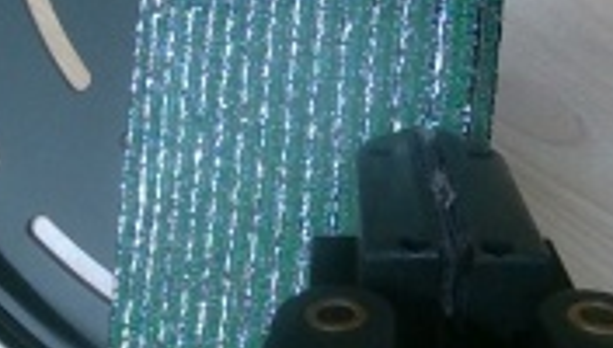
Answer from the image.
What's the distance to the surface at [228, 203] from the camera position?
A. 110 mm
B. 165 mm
B
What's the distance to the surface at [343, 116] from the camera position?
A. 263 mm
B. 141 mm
B
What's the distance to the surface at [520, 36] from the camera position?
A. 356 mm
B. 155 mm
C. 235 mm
C
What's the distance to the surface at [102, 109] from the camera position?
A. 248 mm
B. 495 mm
A
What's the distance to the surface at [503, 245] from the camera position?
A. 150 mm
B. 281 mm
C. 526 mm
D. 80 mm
D
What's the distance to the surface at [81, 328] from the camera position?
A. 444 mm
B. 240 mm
B
